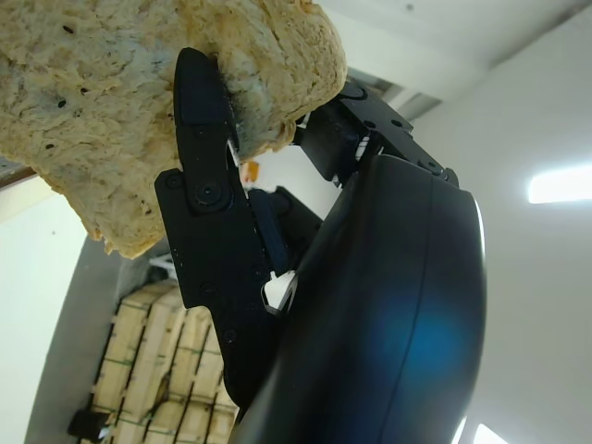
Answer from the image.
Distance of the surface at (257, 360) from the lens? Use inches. About 2.8 inches
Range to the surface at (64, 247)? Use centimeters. About 45.4 centimeters
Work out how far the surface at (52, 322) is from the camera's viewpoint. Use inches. About 18.5 inches
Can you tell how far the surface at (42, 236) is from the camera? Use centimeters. About 39.4 centimeters
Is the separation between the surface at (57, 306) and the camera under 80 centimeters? Yes
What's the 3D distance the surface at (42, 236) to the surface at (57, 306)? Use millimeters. About 158 millimeters
